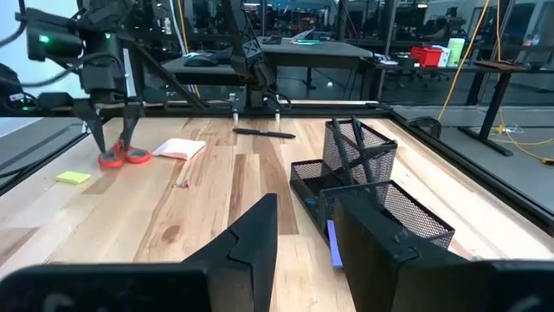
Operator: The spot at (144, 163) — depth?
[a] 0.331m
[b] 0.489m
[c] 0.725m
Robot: [b] 0.489m
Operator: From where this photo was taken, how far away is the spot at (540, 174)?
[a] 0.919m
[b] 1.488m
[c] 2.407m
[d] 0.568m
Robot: [c] 2.407m
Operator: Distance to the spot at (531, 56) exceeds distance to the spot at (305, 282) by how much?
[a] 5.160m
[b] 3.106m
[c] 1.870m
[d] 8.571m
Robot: [b] 3.106m
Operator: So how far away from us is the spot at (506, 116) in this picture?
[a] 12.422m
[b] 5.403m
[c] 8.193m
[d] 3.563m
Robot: [d] 3.563m
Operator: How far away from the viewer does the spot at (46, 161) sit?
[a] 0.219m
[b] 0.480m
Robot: [b] 0.480m
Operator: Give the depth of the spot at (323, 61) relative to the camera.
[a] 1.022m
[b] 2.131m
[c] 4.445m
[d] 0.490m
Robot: [a] 1.022m
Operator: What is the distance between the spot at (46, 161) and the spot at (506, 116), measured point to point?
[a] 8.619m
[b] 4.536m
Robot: [b] 4.536m
